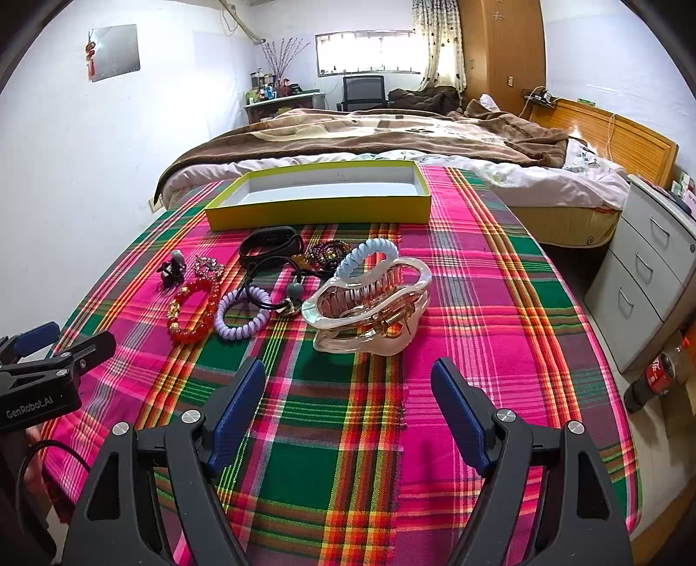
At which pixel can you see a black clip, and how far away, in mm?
(172,268), 241 mm

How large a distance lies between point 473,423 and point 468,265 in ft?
0.619

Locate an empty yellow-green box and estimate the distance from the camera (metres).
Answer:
(319, 209), 0.289 metres

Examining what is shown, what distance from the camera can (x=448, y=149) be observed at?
80.3 centimetres

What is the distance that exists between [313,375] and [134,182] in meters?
1.718

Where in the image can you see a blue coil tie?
(368, 257)

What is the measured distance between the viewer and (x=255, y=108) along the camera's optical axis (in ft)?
7.161

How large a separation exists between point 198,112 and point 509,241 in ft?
7.467

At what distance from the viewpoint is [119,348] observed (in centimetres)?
18.0

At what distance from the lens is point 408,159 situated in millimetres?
670

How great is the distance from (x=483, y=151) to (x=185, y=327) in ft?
3.426

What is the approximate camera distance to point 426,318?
0.189 metres

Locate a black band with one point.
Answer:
[270,243]

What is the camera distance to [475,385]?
0.145 m

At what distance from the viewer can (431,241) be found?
26.3cm

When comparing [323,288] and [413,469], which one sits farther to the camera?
[323,288]

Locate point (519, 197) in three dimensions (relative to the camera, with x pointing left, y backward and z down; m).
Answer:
(-0.525, -0.653, -0.288)

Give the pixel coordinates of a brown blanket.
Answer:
(370,130)

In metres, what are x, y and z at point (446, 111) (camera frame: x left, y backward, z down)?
(-0.948, -1.988, -1.718)

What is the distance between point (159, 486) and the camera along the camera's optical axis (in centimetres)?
9.8

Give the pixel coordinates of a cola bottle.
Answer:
(656, 374)

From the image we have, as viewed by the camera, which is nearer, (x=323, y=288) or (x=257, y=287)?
(x=323, y=288)

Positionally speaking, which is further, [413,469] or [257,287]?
[257,287]
